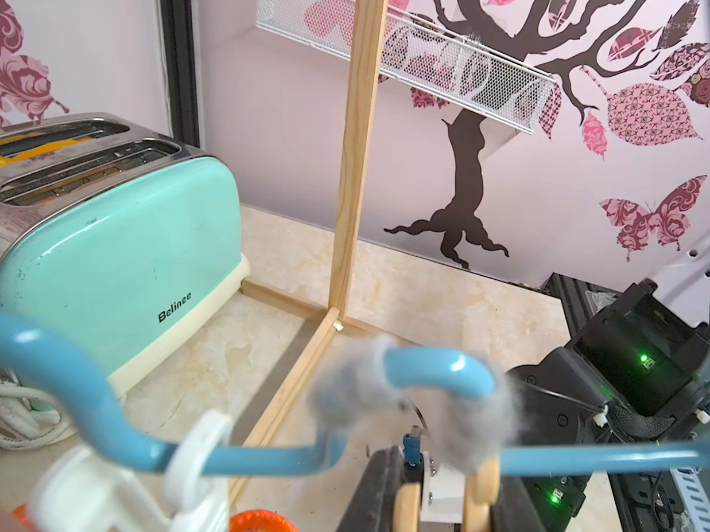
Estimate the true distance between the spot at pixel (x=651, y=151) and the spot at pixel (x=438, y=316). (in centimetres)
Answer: I'd say 45.1 cm.
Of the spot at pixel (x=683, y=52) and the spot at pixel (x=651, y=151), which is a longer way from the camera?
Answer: The spot at pixel (x=651, y=151) lies farther out.
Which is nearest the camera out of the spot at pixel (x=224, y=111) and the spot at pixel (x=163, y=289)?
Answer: Looks like the spot at pixel (x=163, y=289).
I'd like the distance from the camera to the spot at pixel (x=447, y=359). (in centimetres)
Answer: 6.7 cm.
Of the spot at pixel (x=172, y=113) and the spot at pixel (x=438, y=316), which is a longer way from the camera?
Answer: The spot at pixel (x=172, y=113) is further away.
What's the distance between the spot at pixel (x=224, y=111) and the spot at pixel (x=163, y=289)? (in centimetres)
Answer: That's roughly 41.4 cm.
